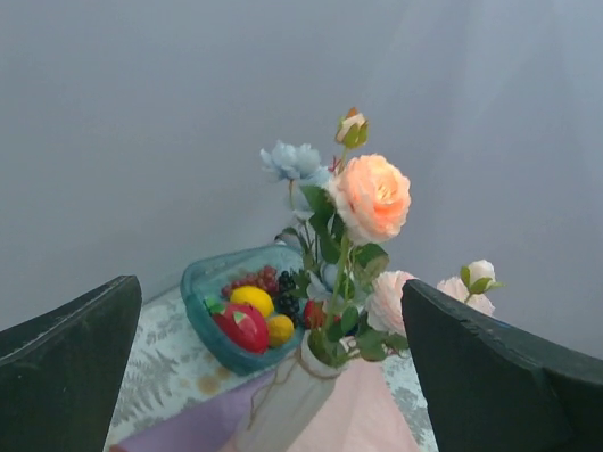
Prompt: Considering only the image's vertical axis, to reach the red fruit at pixel (242, 322), which way does the vase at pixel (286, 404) need to move?
Response: Up.

Prompt: Is the red fruit at pixel (242, 322) narrow enough for the fingers, given they open to 14 cm? Reply YES or NO.
Response: YES.

